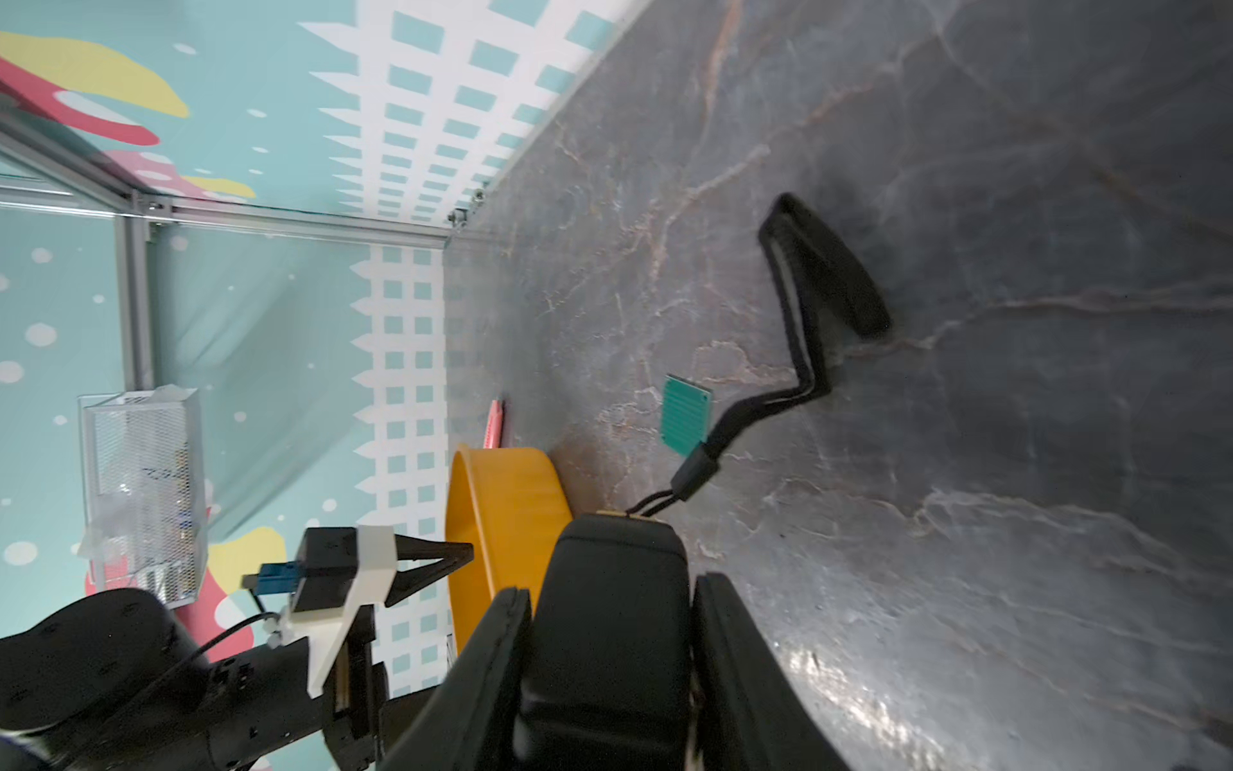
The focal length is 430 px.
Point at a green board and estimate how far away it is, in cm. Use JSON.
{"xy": [687, 399], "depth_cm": 18.7}
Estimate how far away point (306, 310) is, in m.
0.72
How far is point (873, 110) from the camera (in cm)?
11.6
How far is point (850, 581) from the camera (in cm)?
12.6
